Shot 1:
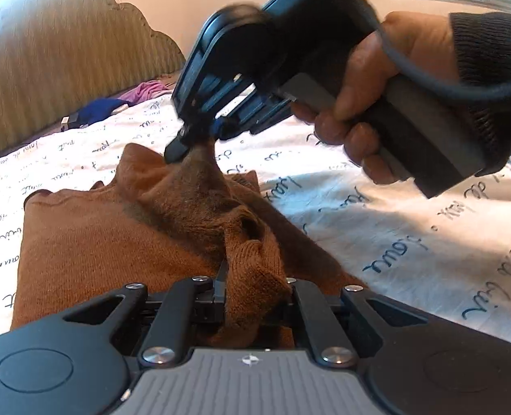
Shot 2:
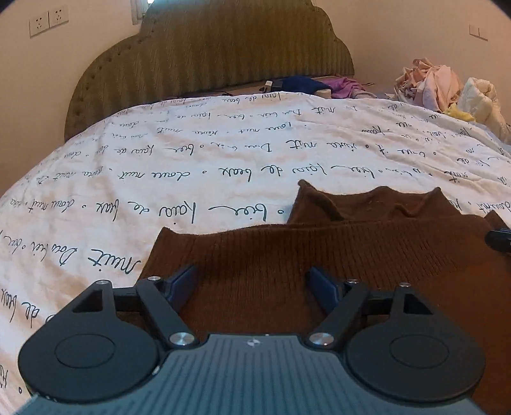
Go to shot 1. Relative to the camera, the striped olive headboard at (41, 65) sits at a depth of 0.999m.
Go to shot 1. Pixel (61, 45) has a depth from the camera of 1.077m.
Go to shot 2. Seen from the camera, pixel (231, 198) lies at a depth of 0.221m.
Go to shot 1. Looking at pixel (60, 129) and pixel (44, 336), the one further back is pixel (60, 129).
